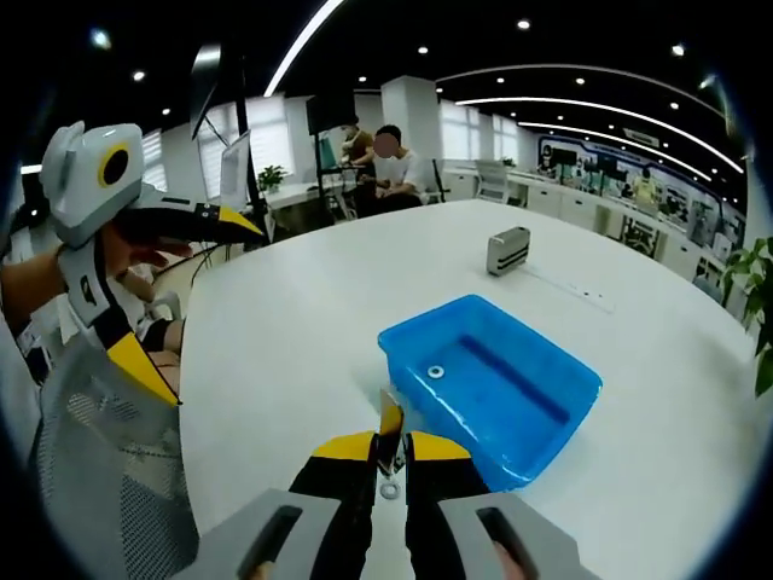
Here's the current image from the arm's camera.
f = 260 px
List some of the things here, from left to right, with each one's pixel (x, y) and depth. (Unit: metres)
green potted plant: [269, 179]; 2.513 m
black computer monitor: [325, 111]; 1.436 m
metal washer: [389, 491]; 0.149 m
blue plastic tray: [477, 376]; 0.232 m
white office chair: [493, 185]; 2.429 m
gray metal box: [509, 249]; 0.384 m
black computer monitor: [559, 156]; 3.314 m
white power strip: [603, 302]; 0.322 m

